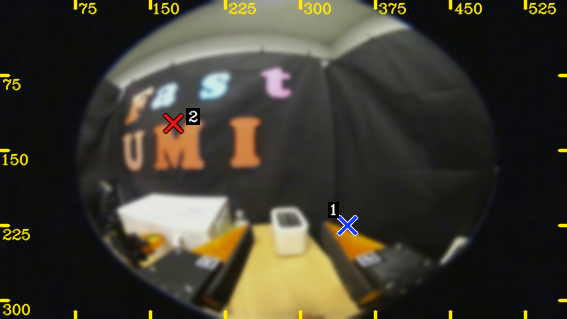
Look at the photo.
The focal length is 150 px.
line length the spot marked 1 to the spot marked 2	1.32 m
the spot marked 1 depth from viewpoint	0.78 m
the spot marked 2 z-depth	0.63 m
